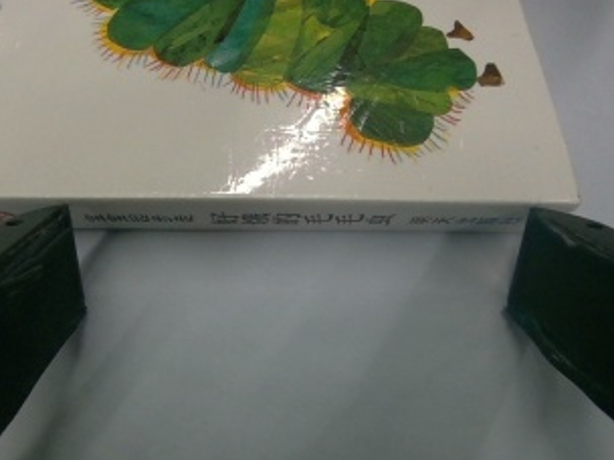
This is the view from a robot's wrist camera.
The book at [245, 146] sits 0.082 m from the camera.
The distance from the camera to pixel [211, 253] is 0.099 m.
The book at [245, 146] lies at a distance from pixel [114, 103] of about 0.028 m.
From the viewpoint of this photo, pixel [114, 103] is 0.083 m away.
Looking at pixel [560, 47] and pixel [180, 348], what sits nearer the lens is pixel [180, 348].
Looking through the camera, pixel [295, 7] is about 0.096 m away.
